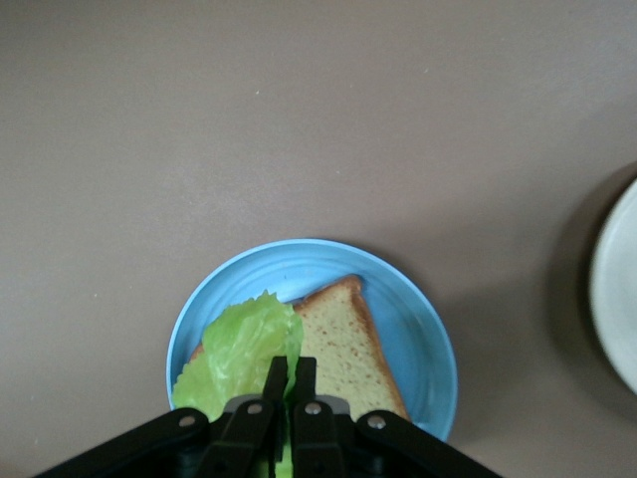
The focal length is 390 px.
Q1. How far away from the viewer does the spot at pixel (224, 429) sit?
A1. about 4.4in

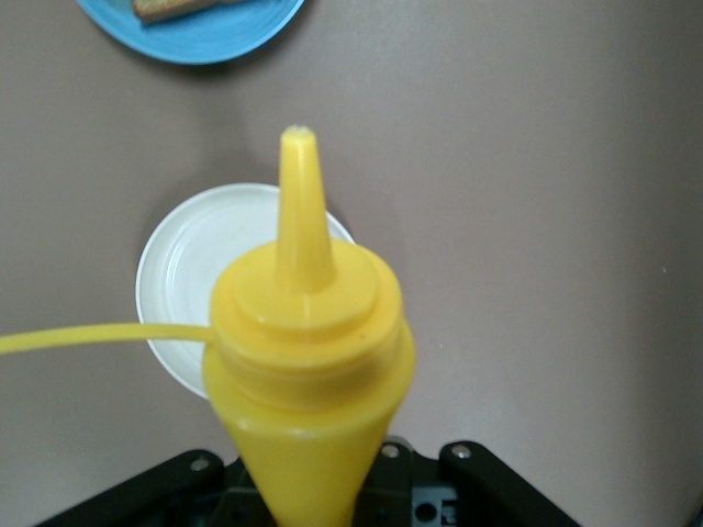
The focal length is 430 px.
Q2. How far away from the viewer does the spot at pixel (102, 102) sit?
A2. about 13.3in

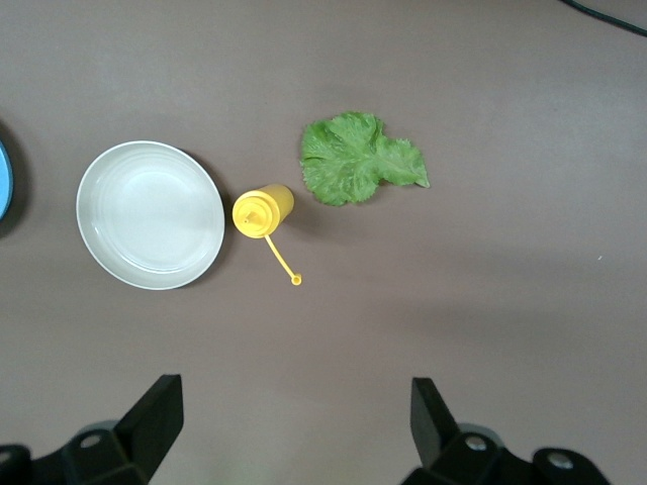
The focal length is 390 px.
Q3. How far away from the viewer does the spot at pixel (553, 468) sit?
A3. about 3.6in

